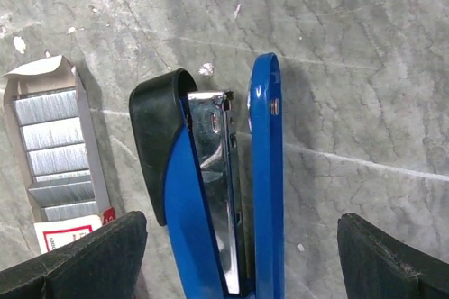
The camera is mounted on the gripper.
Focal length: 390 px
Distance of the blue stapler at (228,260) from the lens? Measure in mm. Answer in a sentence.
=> Along the camera's viewing axis, the blue stapler is 175 millimetres out.
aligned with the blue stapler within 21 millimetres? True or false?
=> false
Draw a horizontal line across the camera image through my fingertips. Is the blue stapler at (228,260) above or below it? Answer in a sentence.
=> The blue stapler at (228,260) appears below the fingertips in the camera image.
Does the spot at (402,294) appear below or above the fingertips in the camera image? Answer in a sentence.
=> The spot at (402,294) appears below the fingertips in the camera image.
